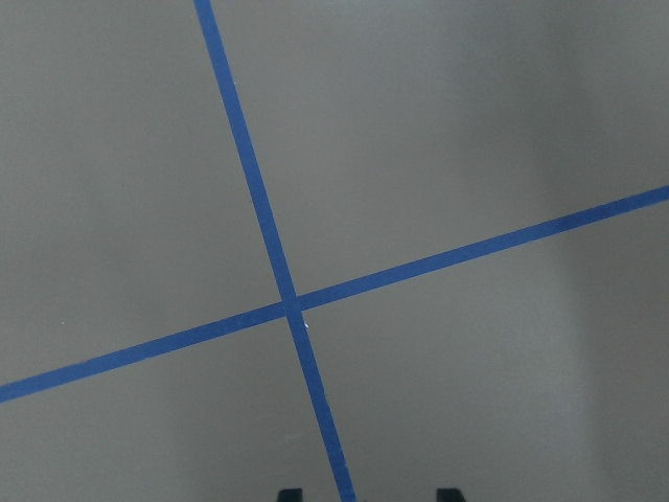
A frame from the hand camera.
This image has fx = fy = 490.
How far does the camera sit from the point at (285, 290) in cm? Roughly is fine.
about 32 cm

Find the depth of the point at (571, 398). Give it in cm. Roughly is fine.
about 34 cm

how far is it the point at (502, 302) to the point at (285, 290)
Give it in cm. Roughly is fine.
about 15 cm

